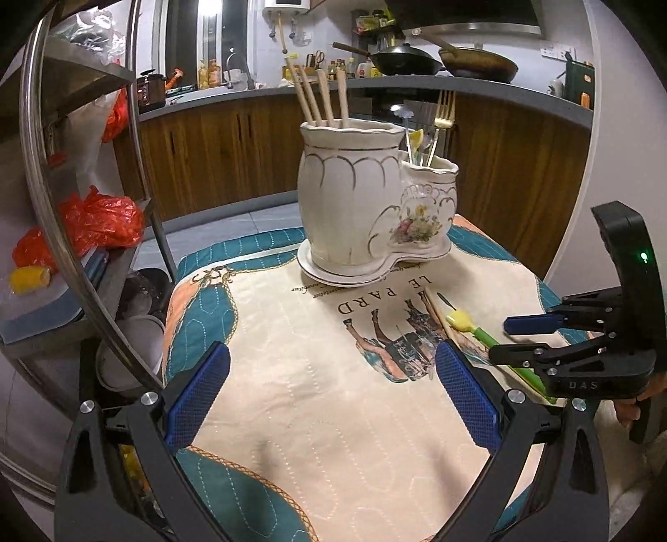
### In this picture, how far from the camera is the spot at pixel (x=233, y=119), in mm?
Approximately 1197 millimeters.

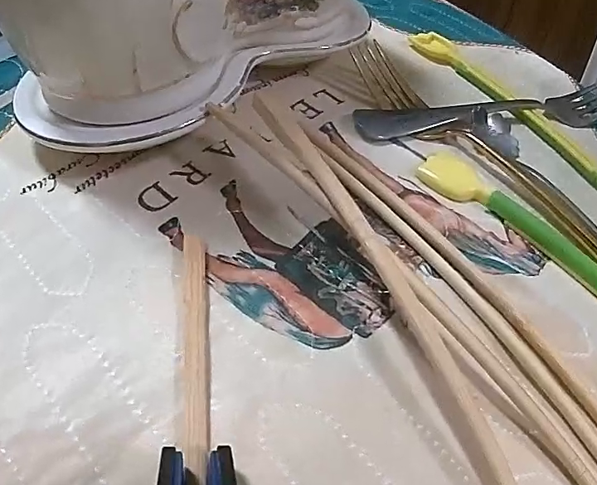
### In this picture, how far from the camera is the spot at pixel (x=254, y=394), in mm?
Approximately 138 millimeters.

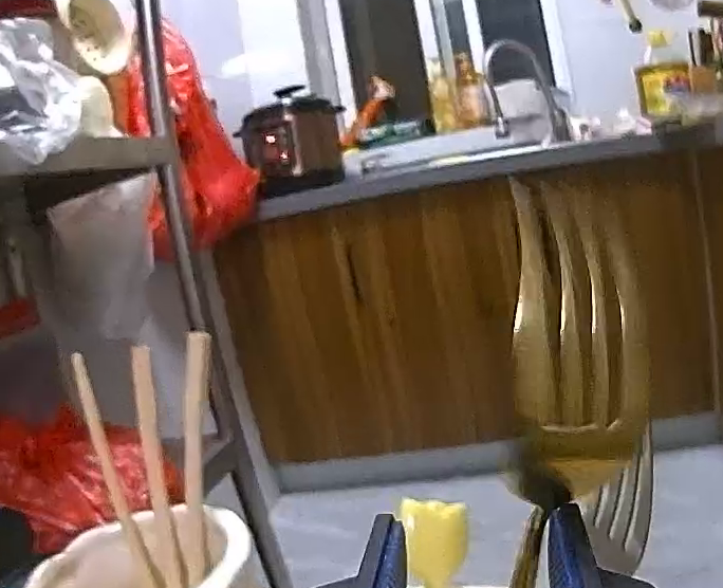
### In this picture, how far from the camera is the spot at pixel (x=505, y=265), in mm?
Approximately 1491 millimeters.

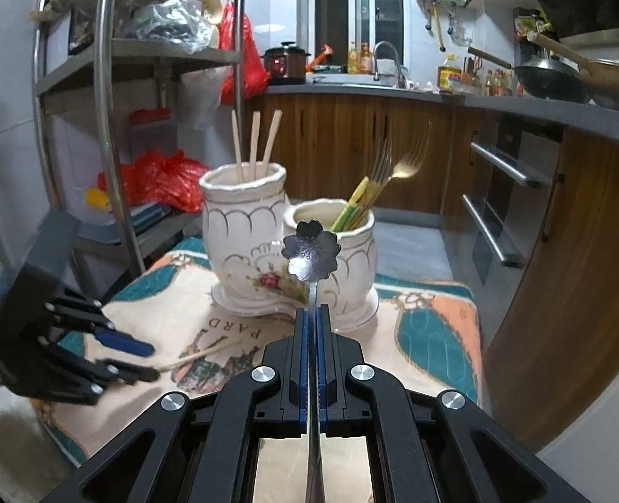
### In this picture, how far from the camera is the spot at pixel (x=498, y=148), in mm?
Approximately 735 millimeters.

